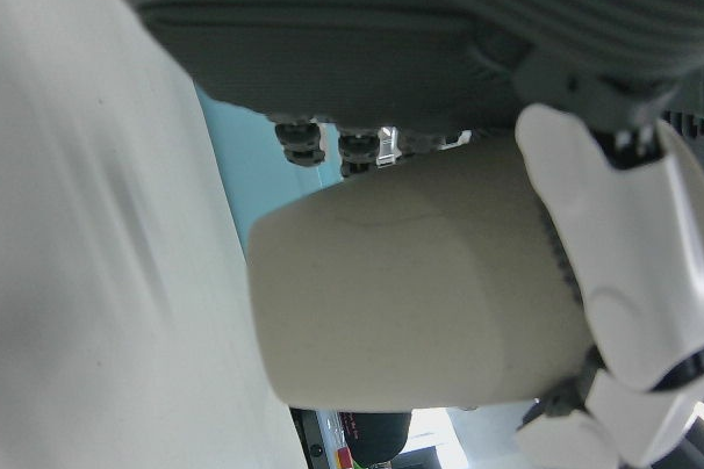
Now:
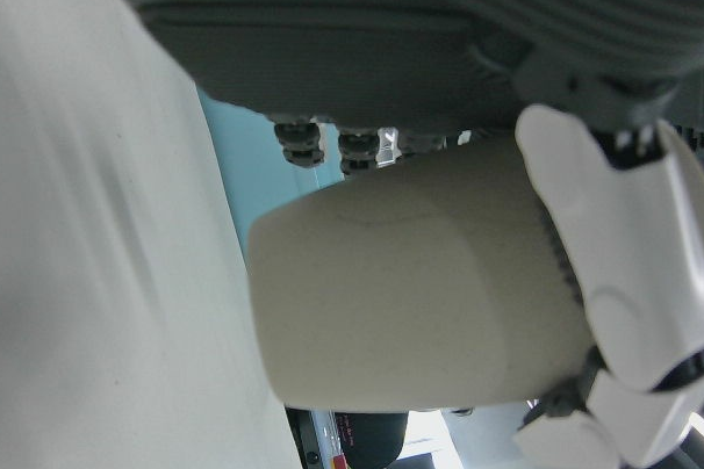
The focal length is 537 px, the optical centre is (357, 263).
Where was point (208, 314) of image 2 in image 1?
[203, 298]
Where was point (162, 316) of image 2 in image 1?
[152, 297]
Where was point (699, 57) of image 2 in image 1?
on the gripper
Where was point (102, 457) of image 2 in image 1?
[85, 445]
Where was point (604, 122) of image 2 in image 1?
on the gripper
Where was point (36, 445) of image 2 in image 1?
[6, 429]
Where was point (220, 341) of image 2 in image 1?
[216, 328]
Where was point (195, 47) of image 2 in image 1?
on the gripper
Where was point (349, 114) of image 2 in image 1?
on the gripper
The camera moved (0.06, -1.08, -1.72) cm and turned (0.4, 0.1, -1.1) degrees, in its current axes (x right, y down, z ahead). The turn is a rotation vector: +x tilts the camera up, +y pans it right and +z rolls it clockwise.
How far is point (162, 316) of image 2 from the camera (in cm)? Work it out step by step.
Same point in image 1: (152, 297)
Lens distortion: small
With the camera's turn undone = (152, 297) rotated by (-0.4, -0.1, 1.1) degrees = (150, 297)
Shift in y = 297 - 316 = -19 px
Pixels from centre = 297 - 263 = 34 px
Depth = (focal length * move down - pixels from centre * move ahead) / shift = (537 * (-1.08) - 34 * (-1.72)) / (-19) = (-579.96 - (-58.48)) / (-19) = -521.48 / (-19) = 27.4 cm
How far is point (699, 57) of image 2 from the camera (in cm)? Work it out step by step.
Same point in image 1: it moves with the camera, so can't triangulate
Estimated depth ≈ 6.2 cm
